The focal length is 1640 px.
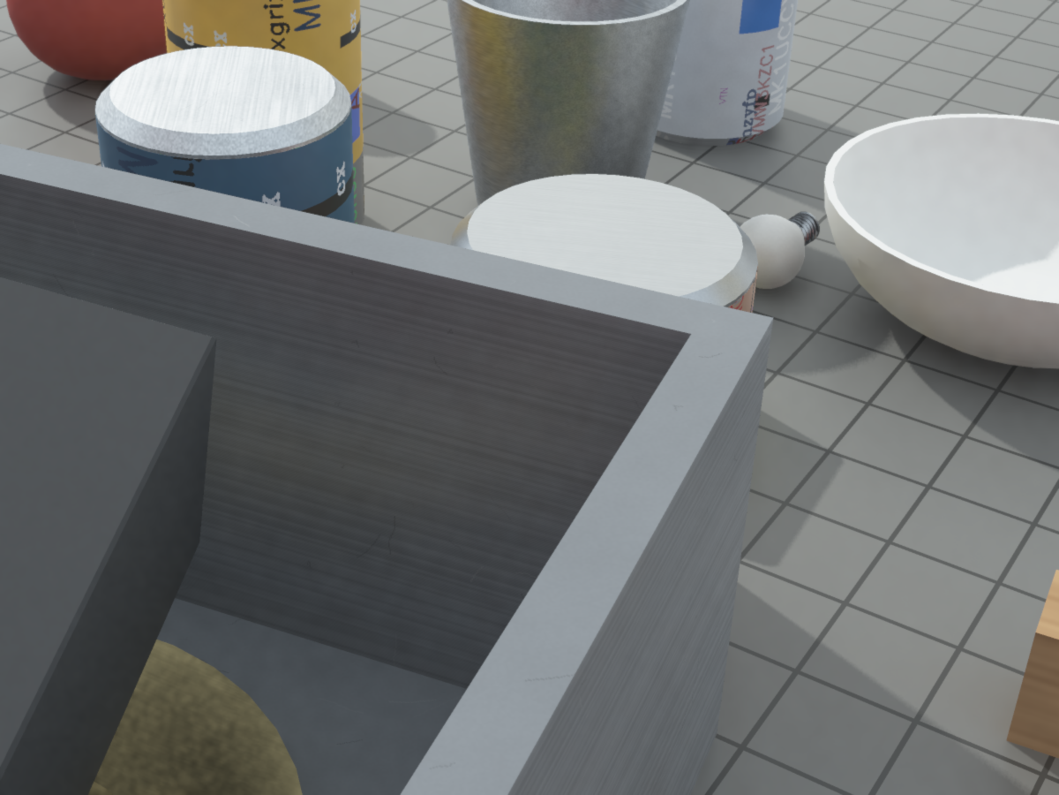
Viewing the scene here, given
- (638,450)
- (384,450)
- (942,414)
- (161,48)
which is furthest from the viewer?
(161,48)

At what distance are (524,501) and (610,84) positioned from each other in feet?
0.82

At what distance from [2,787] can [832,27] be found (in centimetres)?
66.1

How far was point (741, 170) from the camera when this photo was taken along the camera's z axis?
0.68 m

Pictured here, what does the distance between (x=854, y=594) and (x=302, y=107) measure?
200 mm

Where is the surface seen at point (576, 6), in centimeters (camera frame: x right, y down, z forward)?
(1.9, -15.5, 64.8)

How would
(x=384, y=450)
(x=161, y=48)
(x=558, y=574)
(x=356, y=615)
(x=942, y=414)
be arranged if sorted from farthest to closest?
(x=161, y=48)
(x=942, y=414)
(x=356, y=615)
(x=384, y=450)
(x=558, y=574)

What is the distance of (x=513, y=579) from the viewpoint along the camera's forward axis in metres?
0.39

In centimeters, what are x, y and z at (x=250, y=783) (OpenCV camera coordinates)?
(-6.2, 8.6, 36.3)

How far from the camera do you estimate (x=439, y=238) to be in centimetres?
62.2

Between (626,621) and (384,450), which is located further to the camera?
(384,450)

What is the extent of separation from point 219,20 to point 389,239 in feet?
0.70

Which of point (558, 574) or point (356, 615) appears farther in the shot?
point (356, 615)

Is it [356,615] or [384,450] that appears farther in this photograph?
[356,615]

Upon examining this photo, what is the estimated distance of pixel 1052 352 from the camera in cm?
51.9

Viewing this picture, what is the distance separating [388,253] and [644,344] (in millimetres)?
61

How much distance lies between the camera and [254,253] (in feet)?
1.21

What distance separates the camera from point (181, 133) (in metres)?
0.40

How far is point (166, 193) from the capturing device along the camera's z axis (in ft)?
1.25

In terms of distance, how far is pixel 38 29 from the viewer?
0.70 m

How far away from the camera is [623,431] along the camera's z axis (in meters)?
0.35

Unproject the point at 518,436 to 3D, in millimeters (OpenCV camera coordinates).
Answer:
(-2, 9, 366)

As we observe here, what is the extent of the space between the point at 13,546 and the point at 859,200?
392mm
